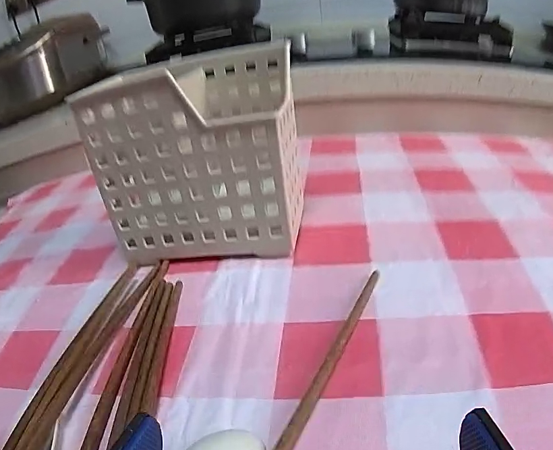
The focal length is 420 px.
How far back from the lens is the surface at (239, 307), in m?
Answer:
0.264 meters
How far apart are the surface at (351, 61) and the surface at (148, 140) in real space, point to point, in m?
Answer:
0.368 meters
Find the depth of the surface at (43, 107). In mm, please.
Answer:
795 millimeters
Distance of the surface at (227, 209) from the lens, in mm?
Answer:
295 millimeters
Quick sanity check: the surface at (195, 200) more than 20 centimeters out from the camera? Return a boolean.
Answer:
True
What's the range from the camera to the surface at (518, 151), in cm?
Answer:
46.1 centimeters
